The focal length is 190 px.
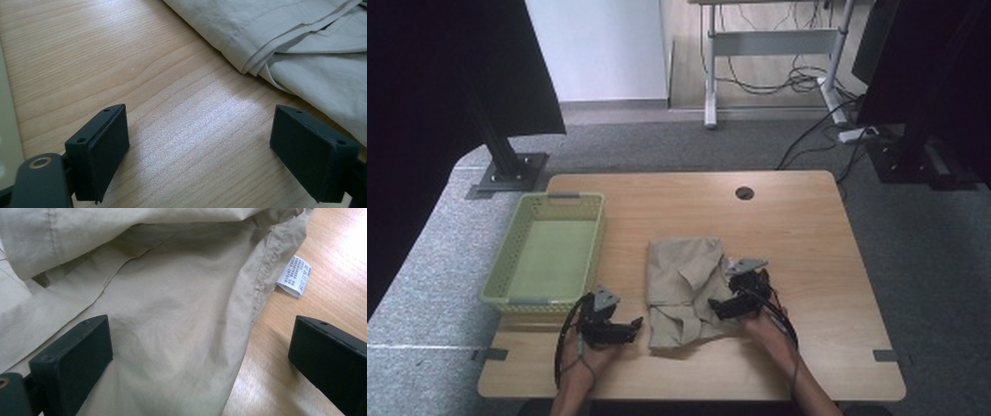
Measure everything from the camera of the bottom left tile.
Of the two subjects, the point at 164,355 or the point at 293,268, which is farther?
the point at 293,268

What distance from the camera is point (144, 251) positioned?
118mm

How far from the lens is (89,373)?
6.8cm

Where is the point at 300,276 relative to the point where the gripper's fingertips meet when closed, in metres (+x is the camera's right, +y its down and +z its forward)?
(0.063, -0.028, 0.003)

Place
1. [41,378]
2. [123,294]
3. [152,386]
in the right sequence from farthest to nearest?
[123,294]
[152,386]
[41,378]

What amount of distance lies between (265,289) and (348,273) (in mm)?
67

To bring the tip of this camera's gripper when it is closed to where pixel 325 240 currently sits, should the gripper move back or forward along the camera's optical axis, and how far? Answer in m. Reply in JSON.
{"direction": "forward", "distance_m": 0.021}

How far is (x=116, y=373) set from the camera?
0.275 ft

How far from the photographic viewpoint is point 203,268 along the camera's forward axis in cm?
11.0

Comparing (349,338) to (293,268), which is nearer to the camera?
(349,338)

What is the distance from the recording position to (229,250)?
11.6cm

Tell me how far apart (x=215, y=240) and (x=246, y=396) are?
0.304 ft

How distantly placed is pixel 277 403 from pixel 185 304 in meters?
0.064

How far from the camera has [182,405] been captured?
76 mm

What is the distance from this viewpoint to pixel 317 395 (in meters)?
0.087

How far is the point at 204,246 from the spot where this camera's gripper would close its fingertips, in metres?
0.049

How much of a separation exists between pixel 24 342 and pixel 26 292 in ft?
0.098

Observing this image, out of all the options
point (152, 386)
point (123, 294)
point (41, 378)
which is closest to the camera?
point (41, 378)

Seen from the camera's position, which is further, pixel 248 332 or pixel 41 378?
pixel 248 332

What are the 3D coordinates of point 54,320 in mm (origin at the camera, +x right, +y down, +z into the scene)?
(-66, 5, 95)

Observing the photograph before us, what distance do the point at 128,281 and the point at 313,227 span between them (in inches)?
5.52

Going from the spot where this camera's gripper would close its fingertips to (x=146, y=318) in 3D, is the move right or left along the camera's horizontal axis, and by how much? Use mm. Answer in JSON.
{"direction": "left", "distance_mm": 27}

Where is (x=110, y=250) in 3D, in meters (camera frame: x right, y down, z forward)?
(-0.045, -0.039, 0.118)

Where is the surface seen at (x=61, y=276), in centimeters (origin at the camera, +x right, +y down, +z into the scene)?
(-7.1, -2.1, 10.9)

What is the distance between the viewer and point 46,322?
9.5 cm

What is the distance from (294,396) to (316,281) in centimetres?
7.3

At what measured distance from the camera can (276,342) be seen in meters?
0.099
